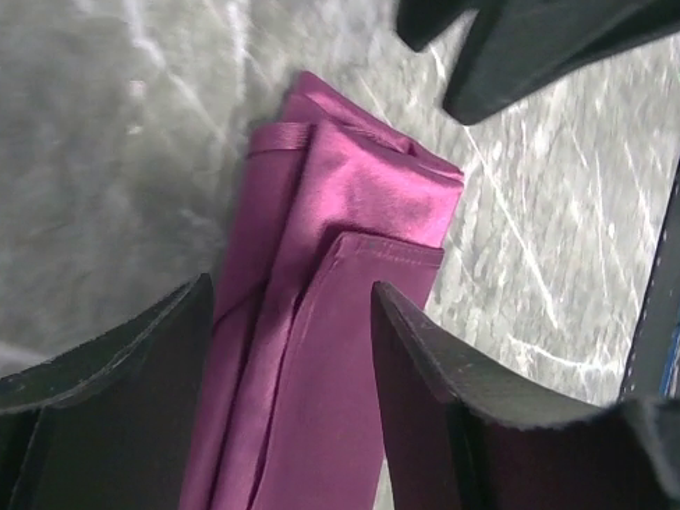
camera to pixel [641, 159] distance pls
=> 14.7 in
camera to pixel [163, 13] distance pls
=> 6.0 in
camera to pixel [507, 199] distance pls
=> 10.8 in
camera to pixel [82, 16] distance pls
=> 5.5 in
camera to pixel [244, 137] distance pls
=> 6.9 in
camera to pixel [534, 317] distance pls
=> 11.9 in
